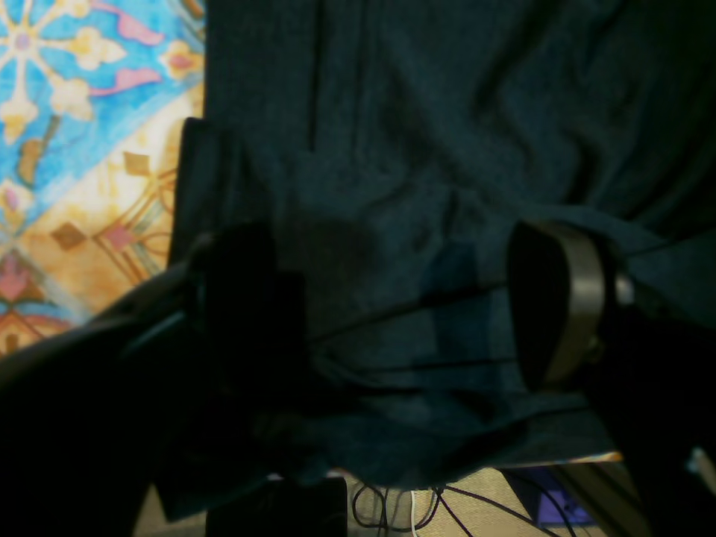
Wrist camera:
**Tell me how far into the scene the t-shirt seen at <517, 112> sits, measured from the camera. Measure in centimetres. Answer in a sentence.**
The t-shirt seen at <517, 112> sits 15.1 cm from the camera.

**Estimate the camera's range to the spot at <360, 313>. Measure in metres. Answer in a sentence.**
The spot at <360, 313> appears at a camera distance of 0.151 m.

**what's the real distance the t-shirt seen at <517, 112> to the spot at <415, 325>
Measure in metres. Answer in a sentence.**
Measured point to point, the t-shirt seen at <517, 112> and the spot at <415, 325> are 0.091 m apart.

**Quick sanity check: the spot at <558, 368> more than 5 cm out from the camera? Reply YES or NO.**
YES

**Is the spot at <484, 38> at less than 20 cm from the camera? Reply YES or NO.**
YES

